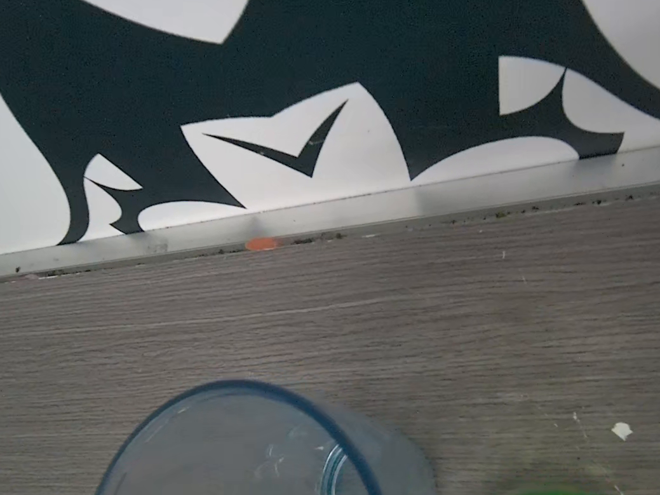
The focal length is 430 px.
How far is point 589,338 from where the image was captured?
0.20 metres

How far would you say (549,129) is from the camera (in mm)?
225

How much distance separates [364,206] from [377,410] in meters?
0.12

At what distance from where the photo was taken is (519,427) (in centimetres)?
19.9

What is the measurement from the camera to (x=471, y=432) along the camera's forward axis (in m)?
0.21

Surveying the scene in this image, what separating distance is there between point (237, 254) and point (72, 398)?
0.518 feet

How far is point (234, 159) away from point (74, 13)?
9.8 centimetres

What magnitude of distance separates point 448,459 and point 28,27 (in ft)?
0.87

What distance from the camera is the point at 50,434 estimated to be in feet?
1.04

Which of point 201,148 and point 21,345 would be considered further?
point 21,345

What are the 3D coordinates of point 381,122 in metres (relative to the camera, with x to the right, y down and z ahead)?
(0.028, -0.061, 0.233)

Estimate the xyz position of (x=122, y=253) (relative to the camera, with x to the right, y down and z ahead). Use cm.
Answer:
(-16.5, 0.7, 36.3)

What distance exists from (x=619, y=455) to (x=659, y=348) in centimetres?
5.2

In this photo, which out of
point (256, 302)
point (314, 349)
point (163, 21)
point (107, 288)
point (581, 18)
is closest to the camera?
point (581, 18)

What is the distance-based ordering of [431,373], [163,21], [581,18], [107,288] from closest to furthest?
[581,18]
[163,21]
[431,373]
[107,288]

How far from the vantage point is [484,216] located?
9.91 inches

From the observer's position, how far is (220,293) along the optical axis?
0.30m

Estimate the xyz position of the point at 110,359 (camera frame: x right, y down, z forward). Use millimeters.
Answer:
(-157, 77, 320)

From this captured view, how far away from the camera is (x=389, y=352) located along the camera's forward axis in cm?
24.0

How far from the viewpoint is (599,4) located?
170 mm

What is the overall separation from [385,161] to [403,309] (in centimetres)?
8.3

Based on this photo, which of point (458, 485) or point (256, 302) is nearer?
point (458, 485)

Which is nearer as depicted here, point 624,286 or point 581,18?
point 581,18
